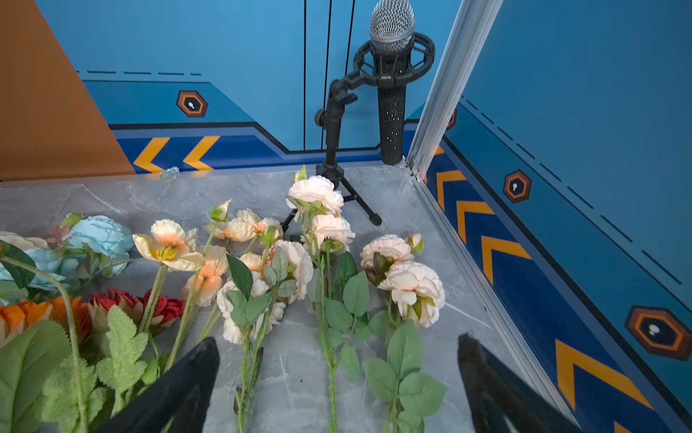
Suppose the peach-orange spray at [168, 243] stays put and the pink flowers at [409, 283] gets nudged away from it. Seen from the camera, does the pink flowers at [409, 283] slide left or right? right
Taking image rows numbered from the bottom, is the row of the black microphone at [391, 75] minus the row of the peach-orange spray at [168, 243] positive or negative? positive
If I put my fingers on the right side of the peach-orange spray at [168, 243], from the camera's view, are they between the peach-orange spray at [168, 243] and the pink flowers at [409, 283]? yes
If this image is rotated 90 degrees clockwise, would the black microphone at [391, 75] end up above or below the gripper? below
